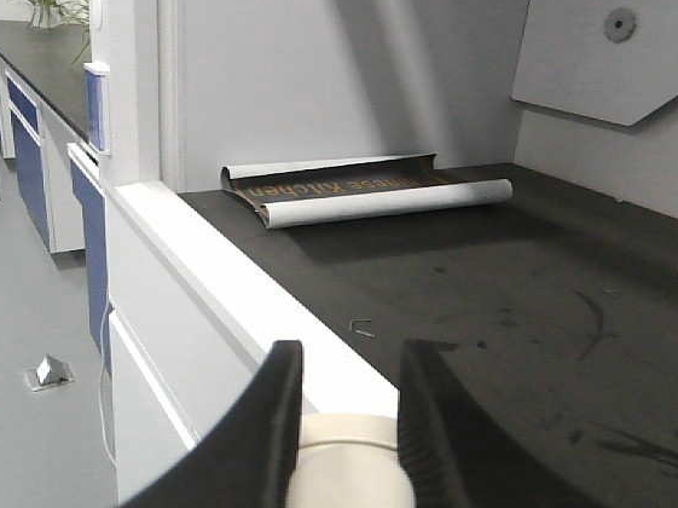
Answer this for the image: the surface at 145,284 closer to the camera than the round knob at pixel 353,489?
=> No
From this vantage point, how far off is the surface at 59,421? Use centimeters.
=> 169.5 centimeters from the camera.
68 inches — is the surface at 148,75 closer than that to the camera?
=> Yes
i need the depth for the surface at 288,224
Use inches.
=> Depth: 29.8 inches.
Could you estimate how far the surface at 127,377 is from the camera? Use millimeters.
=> Estimated at 935 millimeters.
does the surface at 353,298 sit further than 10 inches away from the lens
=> Yes
